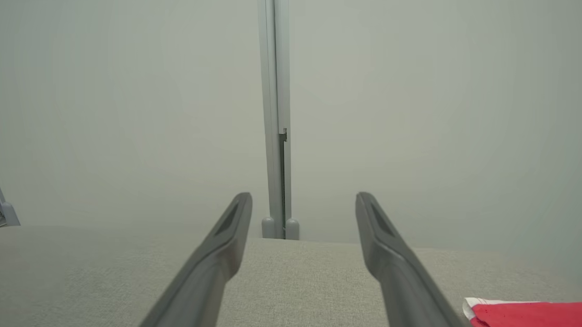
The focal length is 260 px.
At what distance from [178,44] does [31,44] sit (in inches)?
17.20

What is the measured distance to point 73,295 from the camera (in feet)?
0.964

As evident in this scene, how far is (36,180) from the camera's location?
83.9cm

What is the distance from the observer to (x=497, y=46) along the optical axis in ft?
1.746

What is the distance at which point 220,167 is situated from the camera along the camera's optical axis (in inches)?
28.47

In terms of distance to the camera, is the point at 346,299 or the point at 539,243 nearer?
the point at 346,299

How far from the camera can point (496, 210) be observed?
2.039 feet

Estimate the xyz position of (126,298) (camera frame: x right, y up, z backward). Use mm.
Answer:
(-187, -154, -288)

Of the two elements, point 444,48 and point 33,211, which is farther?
point 33,211

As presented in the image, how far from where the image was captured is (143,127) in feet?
2.373

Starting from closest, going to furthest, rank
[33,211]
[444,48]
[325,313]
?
[325,313] → [444,48] → [33,211]

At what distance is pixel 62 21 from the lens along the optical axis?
26.50 inches

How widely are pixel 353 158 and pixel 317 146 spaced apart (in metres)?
0.097

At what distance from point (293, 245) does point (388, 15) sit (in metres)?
0.516

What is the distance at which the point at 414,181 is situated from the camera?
0.642 metres

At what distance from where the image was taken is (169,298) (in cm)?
6.2

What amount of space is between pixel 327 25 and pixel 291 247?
483mm

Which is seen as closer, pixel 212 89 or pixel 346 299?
pixel 346 299

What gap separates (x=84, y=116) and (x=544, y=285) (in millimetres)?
1051

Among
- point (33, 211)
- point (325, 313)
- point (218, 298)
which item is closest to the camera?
point (218, 298)

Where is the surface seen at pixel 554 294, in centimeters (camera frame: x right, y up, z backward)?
(32.5, -16.1, -28.6)

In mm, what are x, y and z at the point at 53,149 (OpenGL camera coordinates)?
(-726, 44, -791)

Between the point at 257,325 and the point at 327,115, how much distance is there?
0.494 metres
